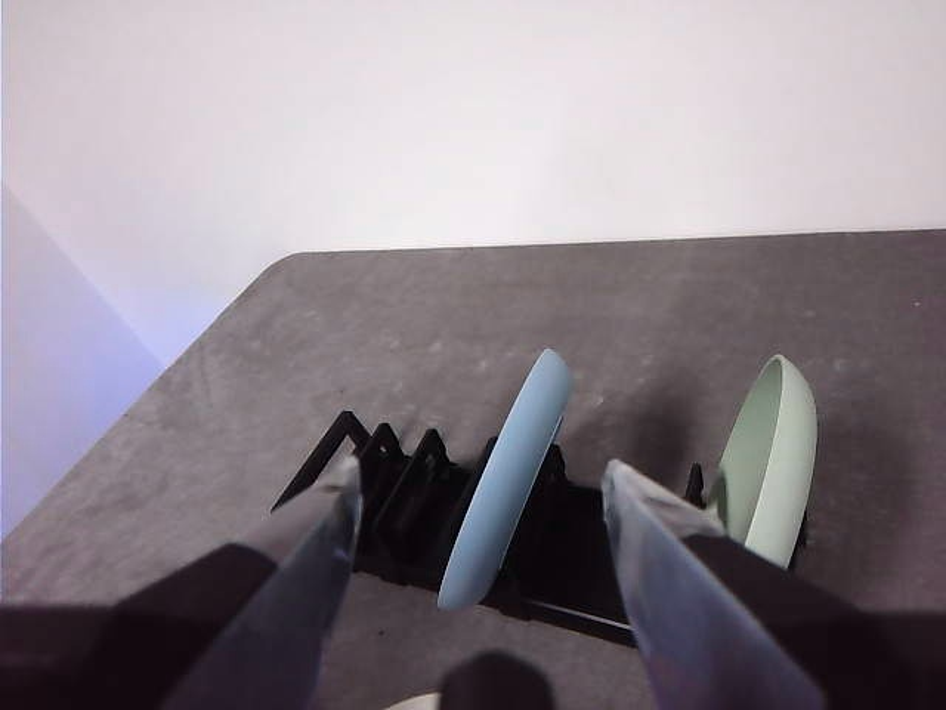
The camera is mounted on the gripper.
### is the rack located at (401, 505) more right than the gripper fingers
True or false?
False.

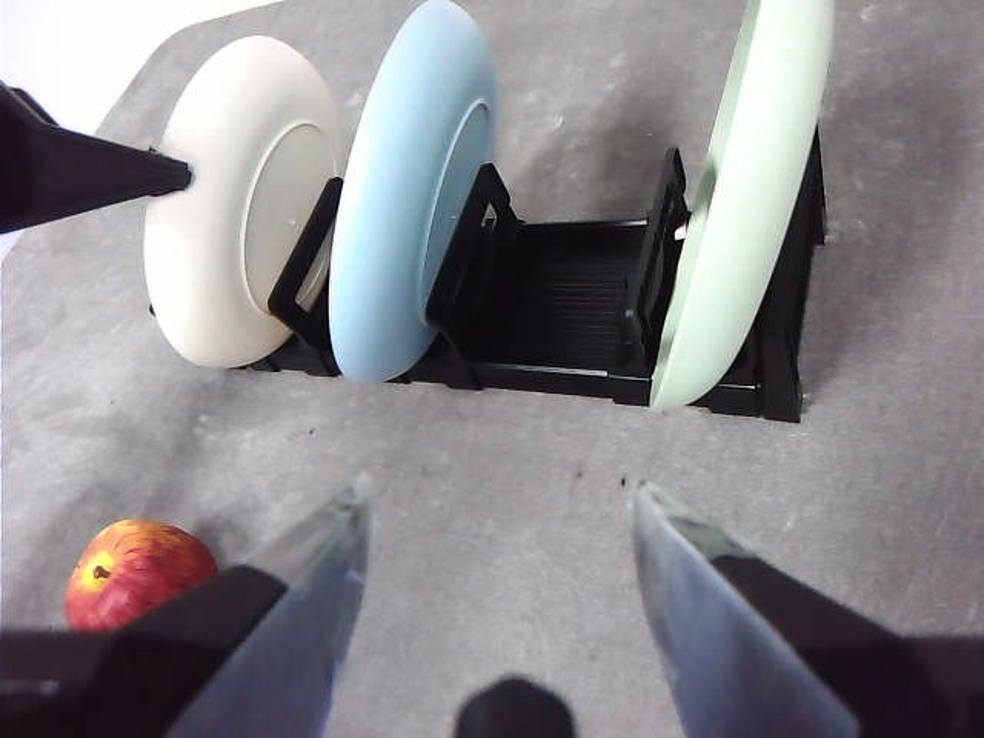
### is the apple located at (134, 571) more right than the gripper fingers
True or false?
False.

